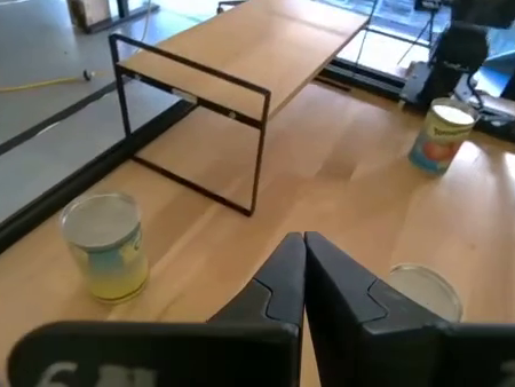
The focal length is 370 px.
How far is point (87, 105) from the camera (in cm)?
208.4
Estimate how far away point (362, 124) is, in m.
0.670
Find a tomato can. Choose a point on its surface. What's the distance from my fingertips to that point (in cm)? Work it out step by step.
Where the fingertips would meet: pixel (299, 249), depth: about 11.0 cm
Tomato can: pixel (451, 118), depth: about 53.4 cm
Forward = object depth - fingertip depth = 53.4 - 11.0 = 42.4 cm
Right of the fingertips: about 26.0 cm
Down from the fingertips: about -11.5 cm
Total distance = sqrt(forward^2 + right^2 + down^2) = sqrt(42.4^2 + 26.0^2 + (-11.5)^2) = 51.0 cm
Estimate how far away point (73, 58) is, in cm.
245.4
